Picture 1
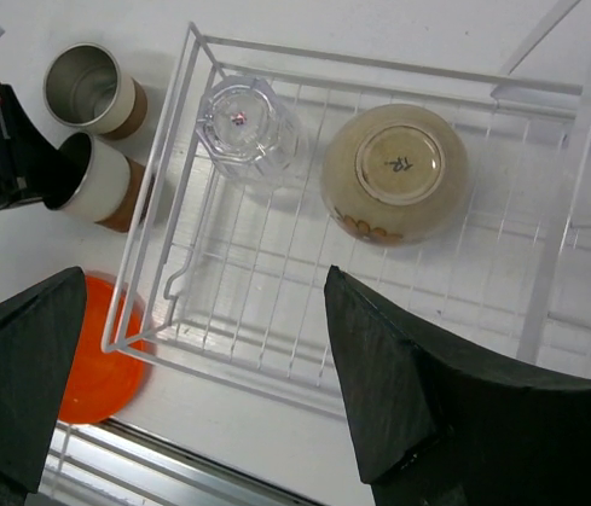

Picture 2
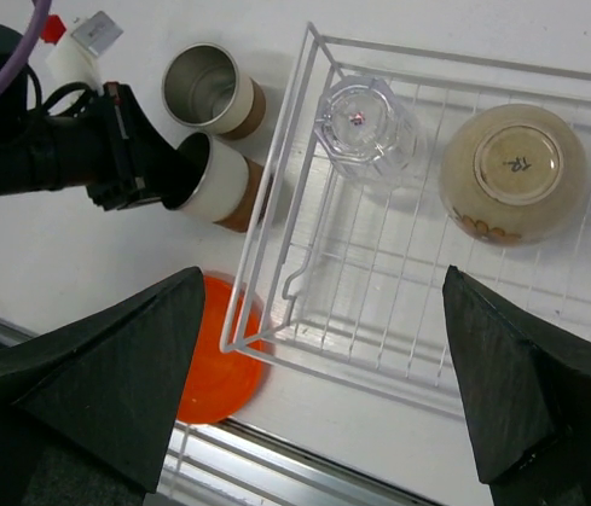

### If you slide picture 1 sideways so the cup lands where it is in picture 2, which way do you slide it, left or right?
right

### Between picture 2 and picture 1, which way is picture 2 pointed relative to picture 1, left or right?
left

